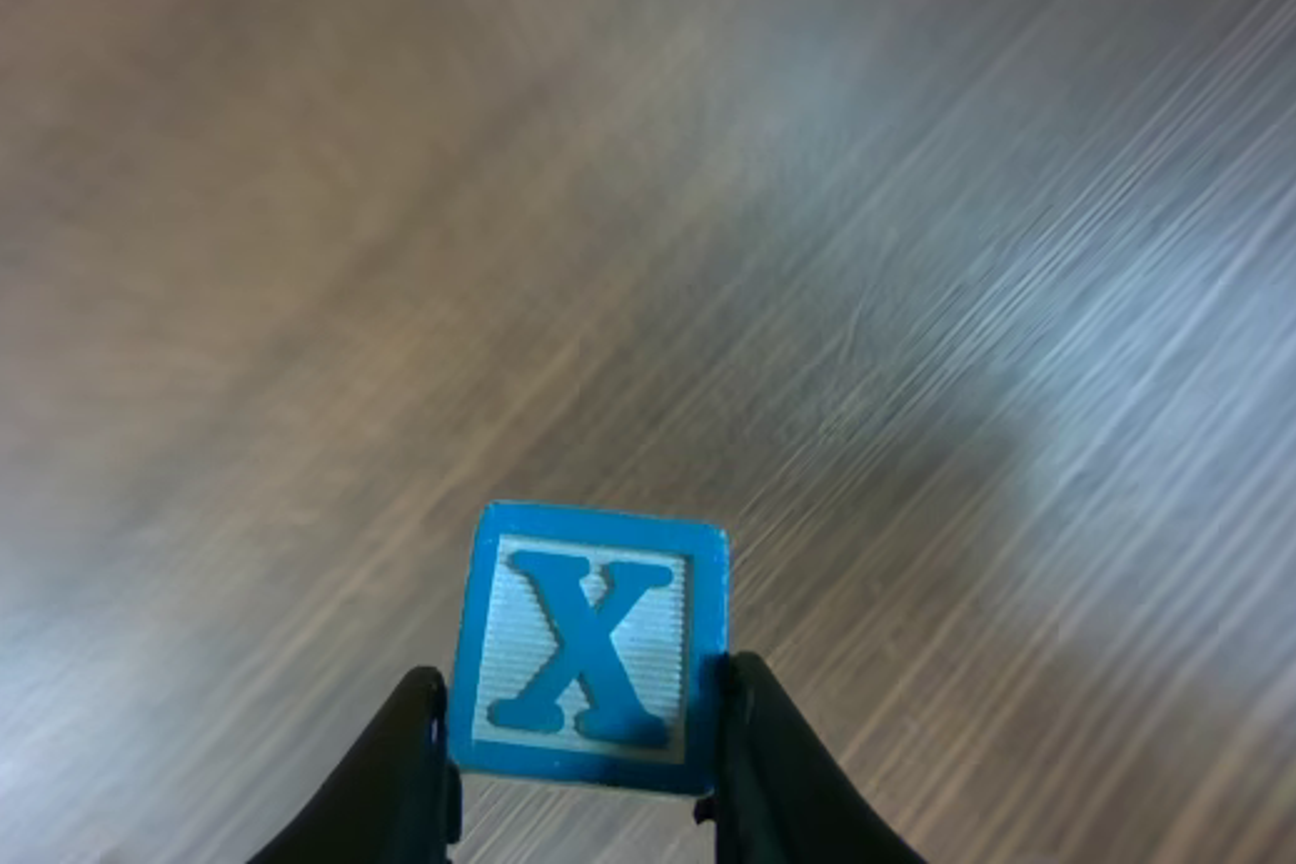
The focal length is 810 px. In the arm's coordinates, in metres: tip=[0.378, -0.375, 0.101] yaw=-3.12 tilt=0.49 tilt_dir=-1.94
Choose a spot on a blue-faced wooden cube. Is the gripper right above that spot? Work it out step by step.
Blue-faced wooden cube: at (593, 640)
Going straight down, the gripper lands at: (574, 703)
Error right in the image ~ 0.001 m
Error up in the image ~ 0.008 m
Image right, in the arm's axes = (cos(yaw), sin(yaw)) = (cos(-3.12), sin(-3.12)) = (-1.000, -0.022)
Image up, in the arm's axes = (-sin(yaw), cos(yaw)) = (0.022, -1.000)
Move = error right * image right + error up * image up = 0.001 * (-1.000, -0.022) + 0.008 * (0.022, -1.000) = (-0.001, -0.008) m
Goal = tip + move = (0.378, -0.375) + (-0.001, -0.008) = (0.377, -0.383) m
Length of the move = sqrt((-0.001)**2 + (-0.008)**2) = 0.008 m
Lined up (within 0.02 m)? 0.008 < 0.02, so yes
